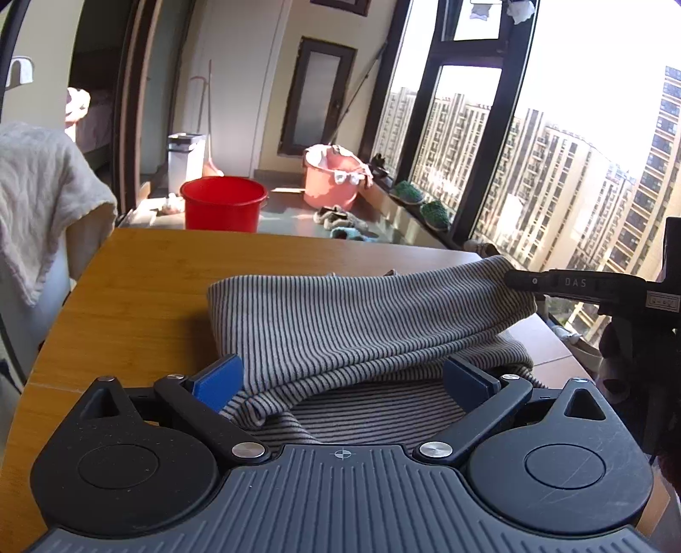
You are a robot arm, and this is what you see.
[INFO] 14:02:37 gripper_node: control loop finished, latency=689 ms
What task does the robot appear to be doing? Folding a striped garment or cloth
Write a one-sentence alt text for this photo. A black gripper reaches over a wooden table with striped fabric on it, in a room with buckets and large windows facing tall buildings.
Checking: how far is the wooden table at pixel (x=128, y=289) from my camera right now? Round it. 0.3 metres.
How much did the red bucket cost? The photo doesn't show what the red bucket cost, so I can't tell.
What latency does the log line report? The log line reports a latency of 689 ms.
